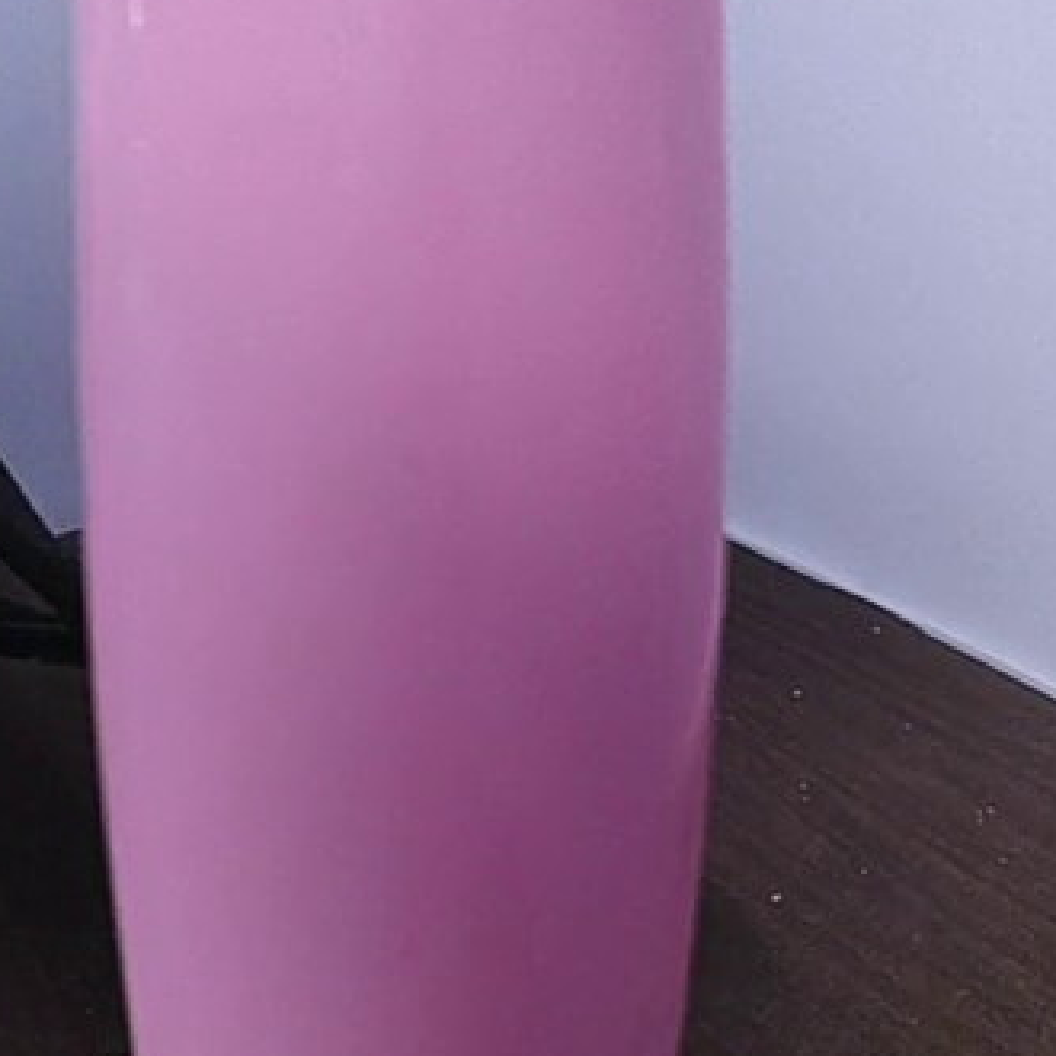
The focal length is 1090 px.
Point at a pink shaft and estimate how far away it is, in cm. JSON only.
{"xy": [408, 88], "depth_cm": 4.7}
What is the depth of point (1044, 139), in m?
0.536
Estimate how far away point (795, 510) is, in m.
0.785
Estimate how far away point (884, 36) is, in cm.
59.5
